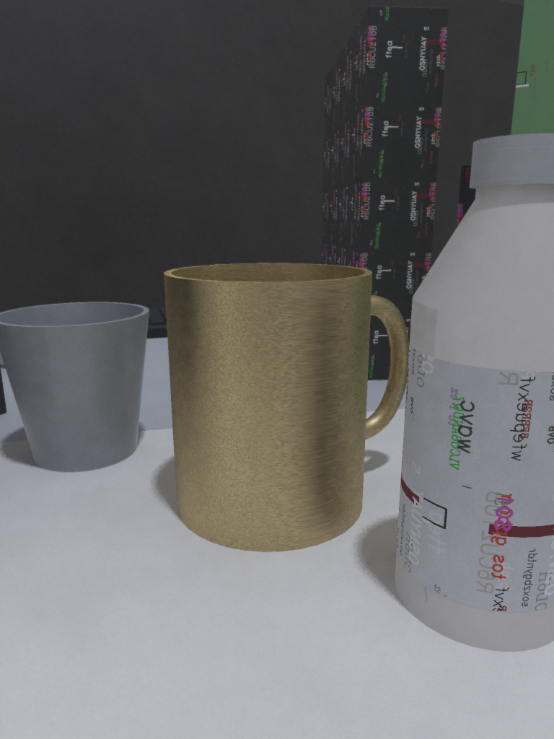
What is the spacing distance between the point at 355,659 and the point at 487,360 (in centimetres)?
10.1

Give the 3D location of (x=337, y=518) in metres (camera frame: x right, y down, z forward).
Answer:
(0.026, 0.064, 0.238)

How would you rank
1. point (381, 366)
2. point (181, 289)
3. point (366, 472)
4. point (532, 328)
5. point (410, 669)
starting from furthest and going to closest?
point (381, 366) → point (366, 472) → point (181, 289) → point (410, 669) → point (532, 328)

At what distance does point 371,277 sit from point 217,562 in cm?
13.3

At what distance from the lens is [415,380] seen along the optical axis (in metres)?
0.178

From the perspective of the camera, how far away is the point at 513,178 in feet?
0.507

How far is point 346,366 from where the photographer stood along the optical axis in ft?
0.726

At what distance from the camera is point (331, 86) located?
55.6cm

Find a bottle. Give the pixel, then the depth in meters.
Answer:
(485,413), 0.158 meters

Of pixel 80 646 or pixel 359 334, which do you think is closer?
pixel 80 646

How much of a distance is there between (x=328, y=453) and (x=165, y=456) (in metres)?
0.130

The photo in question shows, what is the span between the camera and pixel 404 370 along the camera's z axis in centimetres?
28.7

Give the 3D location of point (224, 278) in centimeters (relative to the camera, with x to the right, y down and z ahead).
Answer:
(-2.7, -4.6, 27.9)

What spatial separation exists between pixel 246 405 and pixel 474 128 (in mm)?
1233

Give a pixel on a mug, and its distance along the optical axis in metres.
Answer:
[275,398], 0.211 metres

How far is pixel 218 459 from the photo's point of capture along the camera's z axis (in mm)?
223

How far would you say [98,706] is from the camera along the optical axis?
15.6 cm

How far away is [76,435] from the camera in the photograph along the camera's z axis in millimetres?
293

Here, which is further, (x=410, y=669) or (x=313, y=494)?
(x=313, y=494)
